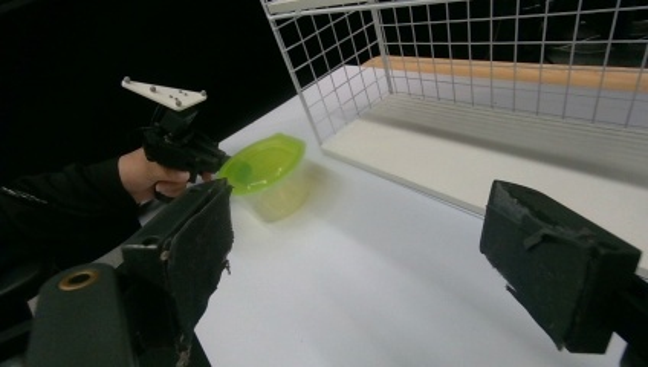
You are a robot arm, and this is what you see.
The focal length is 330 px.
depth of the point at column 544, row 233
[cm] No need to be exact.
7
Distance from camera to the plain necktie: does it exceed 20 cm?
No plain necktie in this image
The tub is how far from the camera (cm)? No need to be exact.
39
